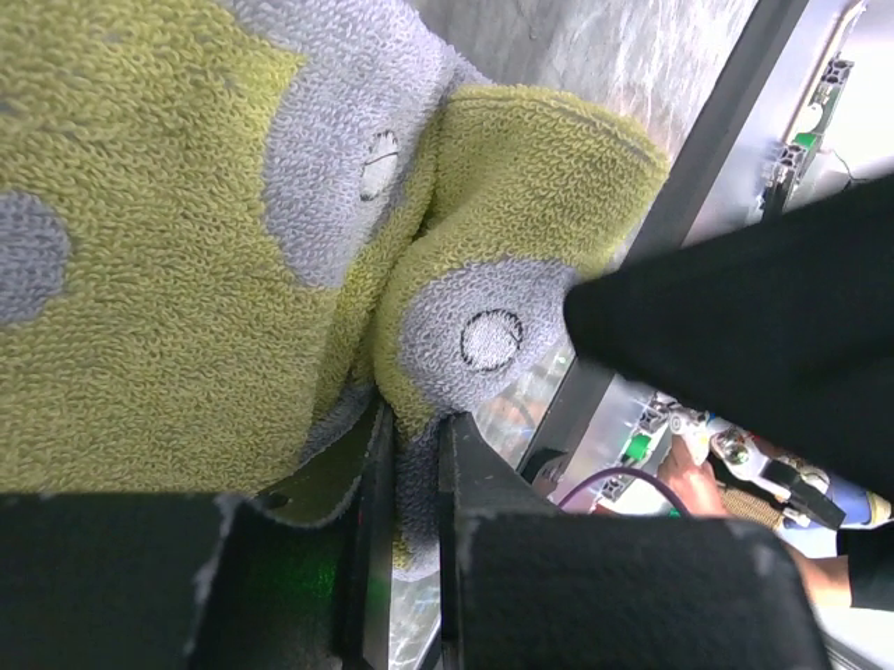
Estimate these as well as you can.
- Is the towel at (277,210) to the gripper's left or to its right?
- Left
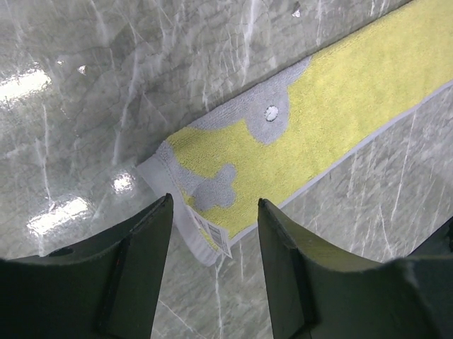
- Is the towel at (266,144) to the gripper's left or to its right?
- Right
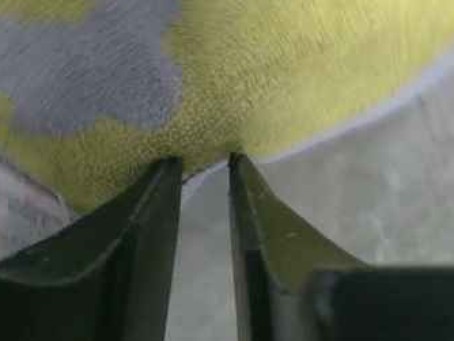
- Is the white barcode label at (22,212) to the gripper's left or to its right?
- Left
